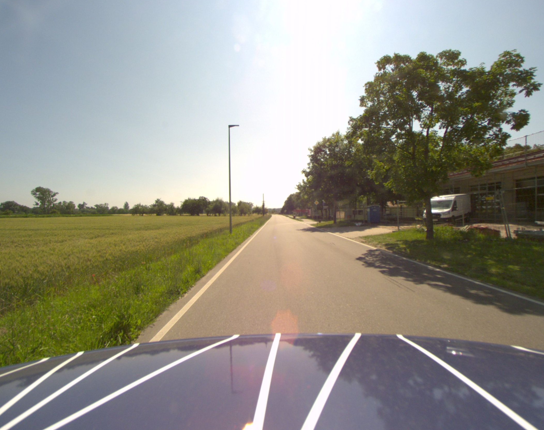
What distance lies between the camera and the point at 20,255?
25.9ft

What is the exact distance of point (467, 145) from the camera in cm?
830

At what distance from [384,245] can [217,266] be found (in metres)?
8.37

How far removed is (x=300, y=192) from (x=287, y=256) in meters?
63.9

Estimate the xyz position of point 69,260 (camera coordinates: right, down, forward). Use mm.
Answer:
(-5659, 1269, 6807)

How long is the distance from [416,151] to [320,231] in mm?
11341

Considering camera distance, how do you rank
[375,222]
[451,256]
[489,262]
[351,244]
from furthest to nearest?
[375,222] → [351,244] → [451,256] → [489,262]

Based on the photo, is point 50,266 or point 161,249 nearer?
point 50,266

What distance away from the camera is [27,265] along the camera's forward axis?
6004 millimetres

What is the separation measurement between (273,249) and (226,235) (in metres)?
6.94

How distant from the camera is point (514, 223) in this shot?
736 inches

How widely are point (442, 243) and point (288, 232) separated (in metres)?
12.2

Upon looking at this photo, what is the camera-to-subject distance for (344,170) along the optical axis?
2352cm

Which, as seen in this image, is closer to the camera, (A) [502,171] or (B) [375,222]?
(A) [502,171]

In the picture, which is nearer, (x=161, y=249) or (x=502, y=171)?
(x=161, y=249)

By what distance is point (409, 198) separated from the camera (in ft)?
34.9

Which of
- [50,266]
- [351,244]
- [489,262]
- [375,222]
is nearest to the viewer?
[50,266]

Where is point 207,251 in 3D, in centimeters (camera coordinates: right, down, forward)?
(-240, 138, 903)

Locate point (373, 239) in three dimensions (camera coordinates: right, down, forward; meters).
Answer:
(5.91, 1.44, 13.55)

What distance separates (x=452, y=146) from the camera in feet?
29.6

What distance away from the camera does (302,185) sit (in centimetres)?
6877

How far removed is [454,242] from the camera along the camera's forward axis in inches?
379

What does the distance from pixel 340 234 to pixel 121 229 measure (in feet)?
57.5
